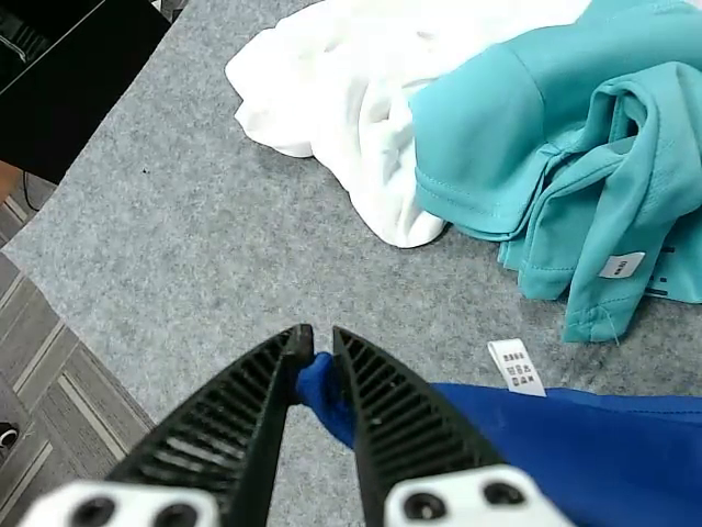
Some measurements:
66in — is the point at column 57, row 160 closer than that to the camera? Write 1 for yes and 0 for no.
1
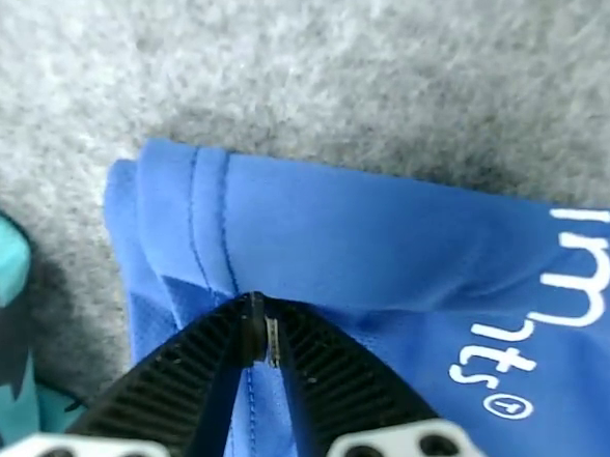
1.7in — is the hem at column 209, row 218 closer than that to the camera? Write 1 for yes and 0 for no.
0
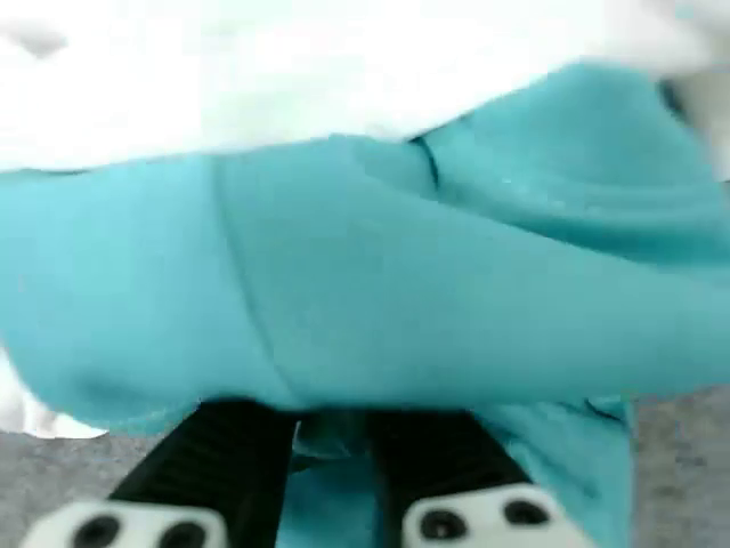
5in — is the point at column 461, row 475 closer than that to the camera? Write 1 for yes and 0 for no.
1
